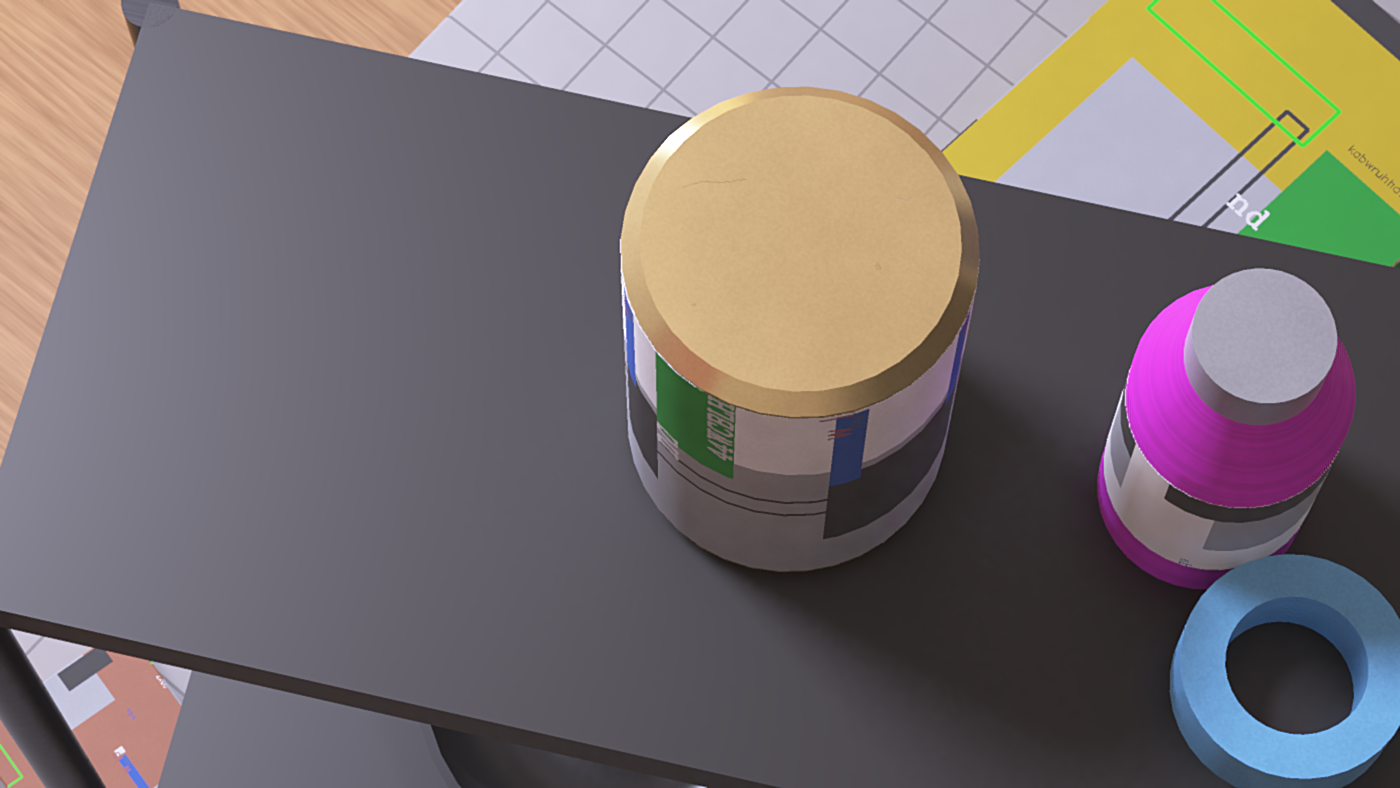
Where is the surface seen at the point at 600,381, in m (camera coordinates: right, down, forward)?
(-0.023, -0.003, 0.839)

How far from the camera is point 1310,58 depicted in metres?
1.478

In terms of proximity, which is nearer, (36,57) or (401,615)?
(401,615)

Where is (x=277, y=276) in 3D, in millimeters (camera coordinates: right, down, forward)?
(-100, -28, 848)

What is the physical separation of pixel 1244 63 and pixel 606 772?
1.741 ft

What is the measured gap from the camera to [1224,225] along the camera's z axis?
4.762 ft

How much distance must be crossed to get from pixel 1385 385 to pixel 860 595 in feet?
0.441

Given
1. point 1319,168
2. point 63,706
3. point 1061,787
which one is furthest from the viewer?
point 1319,168

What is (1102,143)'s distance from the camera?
1.464m

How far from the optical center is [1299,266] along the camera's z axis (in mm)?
850

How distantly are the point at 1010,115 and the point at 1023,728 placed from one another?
27.08 inches

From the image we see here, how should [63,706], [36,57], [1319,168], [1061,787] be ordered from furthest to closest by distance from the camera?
[36,57]
[1319,168]
[63,706]
[1061,787]

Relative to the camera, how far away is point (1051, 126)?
1.467 meters

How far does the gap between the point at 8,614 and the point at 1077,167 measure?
0.726 m

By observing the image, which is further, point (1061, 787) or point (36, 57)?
point (36, 57)

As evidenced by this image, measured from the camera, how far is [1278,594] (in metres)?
0.801

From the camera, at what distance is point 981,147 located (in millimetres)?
1463

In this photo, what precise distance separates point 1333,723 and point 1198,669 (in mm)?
39

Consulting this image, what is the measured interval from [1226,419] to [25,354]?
56.68 inches

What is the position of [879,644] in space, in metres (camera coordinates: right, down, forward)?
(0.041, 0.057, 0.816)

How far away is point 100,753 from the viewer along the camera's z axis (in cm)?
136.2

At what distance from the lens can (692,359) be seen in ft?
2.375

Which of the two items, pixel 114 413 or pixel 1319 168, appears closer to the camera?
pixel 114 413
